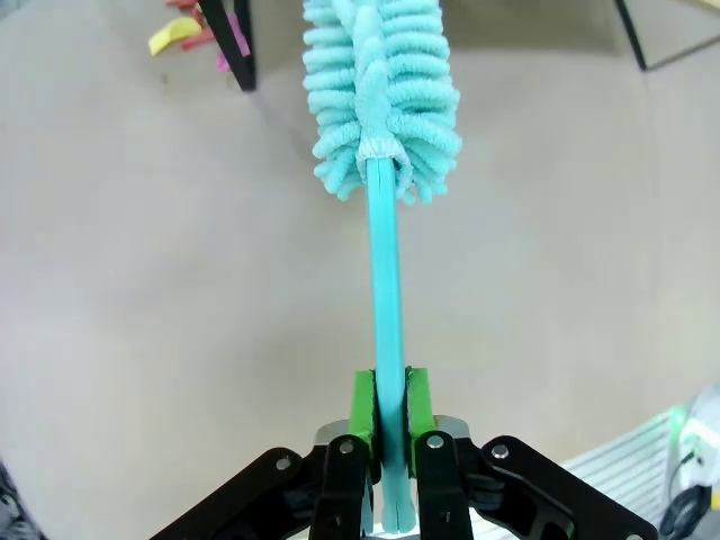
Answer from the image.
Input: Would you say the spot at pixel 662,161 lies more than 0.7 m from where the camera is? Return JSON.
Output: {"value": false}
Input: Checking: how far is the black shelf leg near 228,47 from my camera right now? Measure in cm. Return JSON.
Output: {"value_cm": 21.1}
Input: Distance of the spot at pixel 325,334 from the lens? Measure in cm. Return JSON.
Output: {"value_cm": 32.0}
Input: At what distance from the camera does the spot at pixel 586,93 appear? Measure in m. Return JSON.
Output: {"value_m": 0.326}
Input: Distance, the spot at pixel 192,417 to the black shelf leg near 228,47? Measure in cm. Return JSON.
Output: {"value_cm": 28.7}
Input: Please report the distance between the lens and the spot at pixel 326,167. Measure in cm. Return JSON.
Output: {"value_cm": 15.8}
